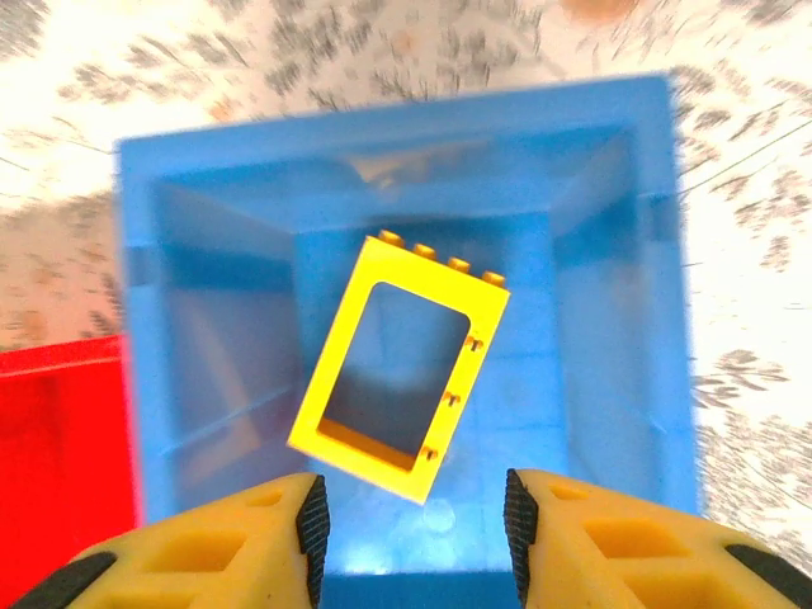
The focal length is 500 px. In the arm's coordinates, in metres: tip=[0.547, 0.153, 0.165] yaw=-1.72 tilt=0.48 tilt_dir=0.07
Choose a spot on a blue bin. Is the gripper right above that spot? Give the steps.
Blue bin: at (217, 330)
Where the gripper would land: (443, 396)
Offset right in the image ≈ -0.074 m
Offset up in the image ≈ 0.029 m
Image right, in the arm's axes = (cos(yaw), sin(yaw)) = (cos(-1.72), sin(-1.72)) = (-0.149, -0.989)
Image up, in the arm's axes = (-sin(yaw), cos(yaw)) = (0.989, -0.149)
Move = offset right * image right + offset up * image up = -0.074 * (-0.149, -0.989) + 0.029 * (0.989, -0.149) = (0.040, 0.069) m
New position = tip + move = (0.547, 0.153) + (0.040, 0.069) = (0.587, 0.222) m
Distance to move = sqrt(0.040^2 + 0.069^2) = 0.080 m
Lined up (within 0.02 m)? 0.080 >= 0.02, so no
